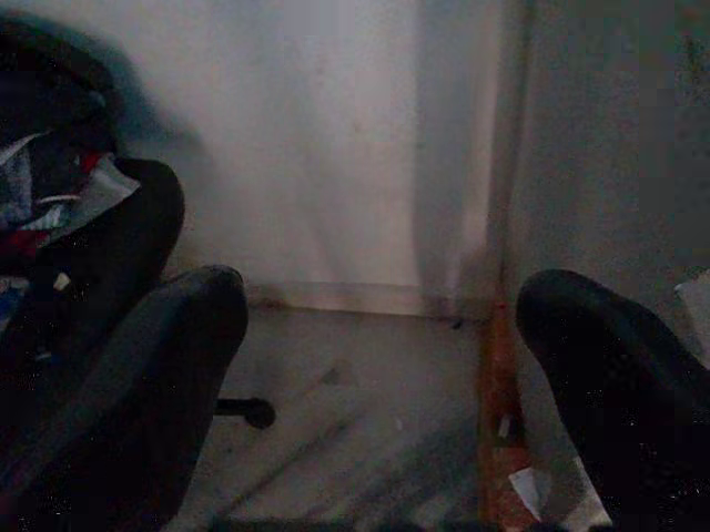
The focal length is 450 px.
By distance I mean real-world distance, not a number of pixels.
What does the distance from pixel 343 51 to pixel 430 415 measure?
24.72 inches

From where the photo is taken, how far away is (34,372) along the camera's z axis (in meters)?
0.455

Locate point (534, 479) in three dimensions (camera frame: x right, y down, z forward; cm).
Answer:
(21.2, 25.8, 54.2)

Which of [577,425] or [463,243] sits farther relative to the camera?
[463,243]

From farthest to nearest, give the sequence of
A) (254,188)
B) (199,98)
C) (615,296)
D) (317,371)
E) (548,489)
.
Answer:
1. (317,371)
2. (254,188)
3. (199,98)
4. (548,489)
5. (615,296)

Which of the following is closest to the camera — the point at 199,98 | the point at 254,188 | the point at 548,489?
the point at 548,489

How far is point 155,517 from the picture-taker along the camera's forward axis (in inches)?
2.63

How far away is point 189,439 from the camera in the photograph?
0.075 m

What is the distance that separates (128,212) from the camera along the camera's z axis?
1.925 feet

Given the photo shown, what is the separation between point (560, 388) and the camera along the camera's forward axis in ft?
0.290

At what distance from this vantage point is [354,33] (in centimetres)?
56.0

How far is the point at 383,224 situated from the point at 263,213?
0.223m

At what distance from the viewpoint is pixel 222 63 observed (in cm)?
62.4

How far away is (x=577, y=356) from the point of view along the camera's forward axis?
0.081m

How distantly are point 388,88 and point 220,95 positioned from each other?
250mm

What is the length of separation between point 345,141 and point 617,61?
0.459 metres

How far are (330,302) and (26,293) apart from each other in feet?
2.013

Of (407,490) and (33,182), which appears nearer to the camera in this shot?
(33,182)

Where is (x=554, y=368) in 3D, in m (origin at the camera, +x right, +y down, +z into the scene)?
(0.039, 0.021, 0.090)

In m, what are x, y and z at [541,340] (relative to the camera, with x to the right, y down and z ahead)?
(0.038, 0.016, 0.093)

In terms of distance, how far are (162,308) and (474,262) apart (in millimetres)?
791

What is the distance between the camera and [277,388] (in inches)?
36.15

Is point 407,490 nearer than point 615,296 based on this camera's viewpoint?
No
